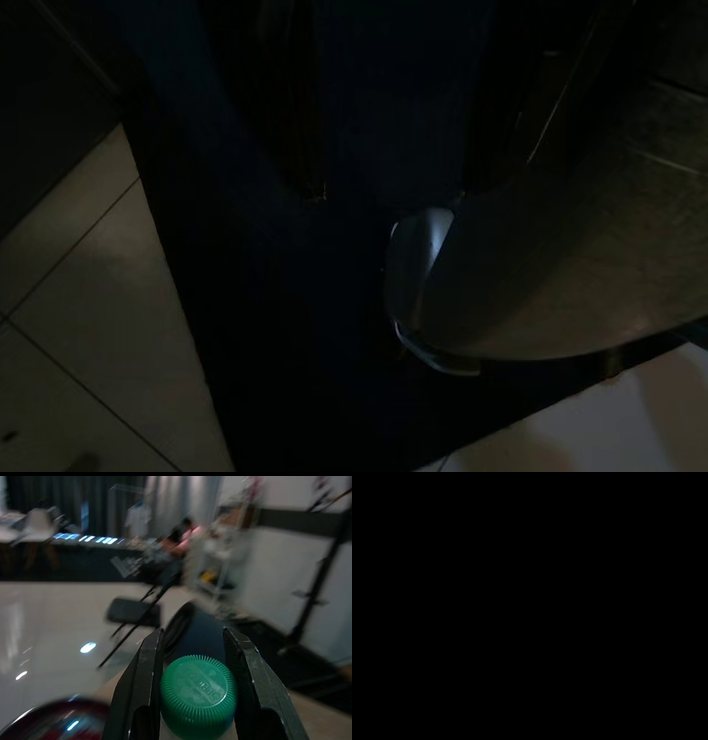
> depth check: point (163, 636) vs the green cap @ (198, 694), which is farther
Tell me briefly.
Looks like point (163, 636).
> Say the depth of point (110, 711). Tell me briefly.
Depth: 66 mm.
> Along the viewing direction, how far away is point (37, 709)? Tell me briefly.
About 311 mm from the camera.
